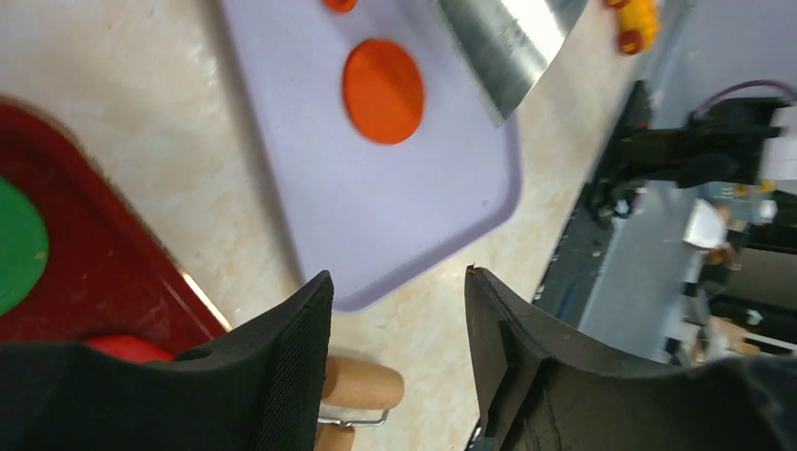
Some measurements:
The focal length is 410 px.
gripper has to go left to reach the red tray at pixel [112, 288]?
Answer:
Yep
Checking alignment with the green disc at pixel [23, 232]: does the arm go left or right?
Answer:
Left
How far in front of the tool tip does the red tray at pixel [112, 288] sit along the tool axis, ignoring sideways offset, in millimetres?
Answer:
10 millimetres
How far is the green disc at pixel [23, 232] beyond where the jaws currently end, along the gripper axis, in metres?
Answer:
0.013 metres
